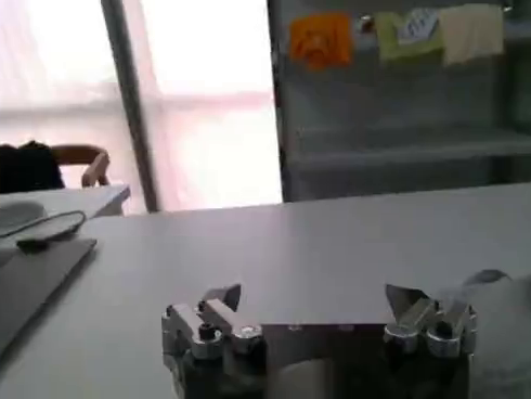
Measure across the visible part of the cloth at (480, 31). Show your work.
True size: about 18.2 cm
Opposite edges: (444, 36), (503, 28)
Size in the image = sqrt((503 - 444)^2 + (36 - 28)^2) = 60 px
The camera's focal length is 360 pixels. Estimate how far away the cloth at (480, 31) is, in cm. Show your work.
Depth = focal length * true size / size in the image = 360 * 18.2 / 60 = 109.2 cm
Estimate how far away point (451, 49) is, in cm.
105.6
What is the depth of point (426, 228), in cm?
51.1
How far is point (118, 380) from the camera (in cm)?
29.1
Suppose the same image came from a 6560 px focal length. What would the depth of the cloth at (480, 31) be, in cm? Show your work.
Depth = focal length * true size / size in the image = 6560 * 18.2 / 60 = 1989.9 cm
